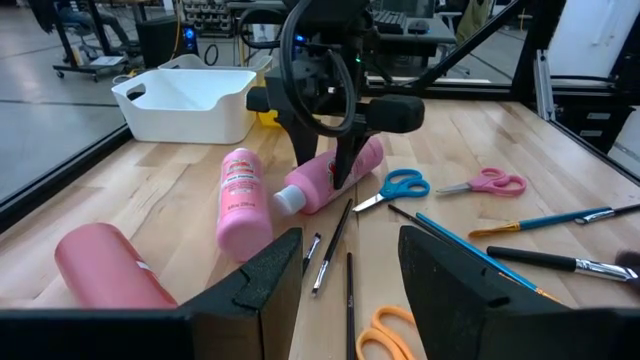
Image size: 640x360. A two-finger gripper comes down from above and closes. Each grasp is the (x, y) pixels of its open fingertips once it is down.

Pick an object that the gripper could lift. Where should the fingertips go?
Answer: [[211, 208], [277, 200]]

